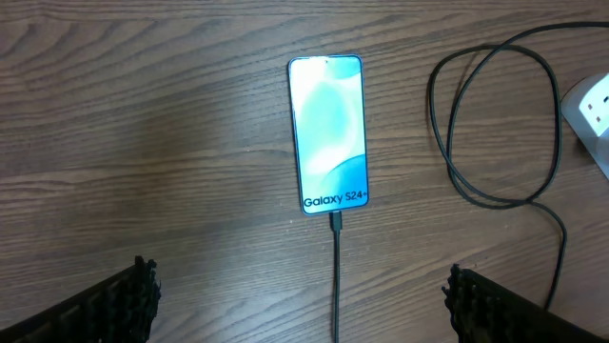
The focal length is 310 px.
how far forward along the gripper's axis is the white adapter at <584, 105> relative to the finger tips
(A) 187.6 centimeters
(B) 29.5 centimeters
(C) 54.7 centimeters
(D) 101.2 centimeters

B

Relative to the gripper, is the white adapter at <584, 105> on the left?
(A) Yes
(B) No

B

